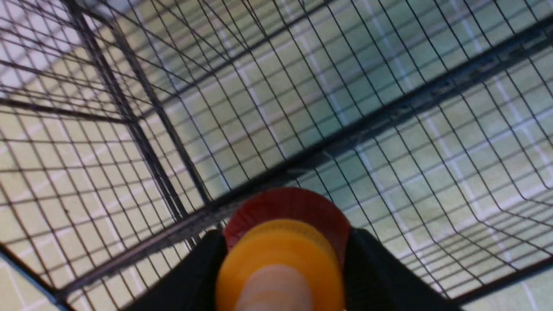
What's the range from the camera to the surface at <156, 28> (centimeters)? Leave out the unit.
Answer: 27.9
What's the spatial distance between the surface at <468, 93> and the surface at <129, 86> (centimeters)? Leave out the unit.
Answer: 23.0
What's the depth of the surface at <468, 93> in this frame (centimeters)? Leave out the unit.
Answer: 24.7
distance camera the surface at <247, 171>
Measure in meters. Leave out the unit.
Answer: 0.269
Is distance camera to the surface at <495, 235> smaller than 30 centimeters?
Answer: yes
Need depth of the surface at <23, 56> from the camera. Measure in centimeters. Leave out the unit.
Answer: 27.9
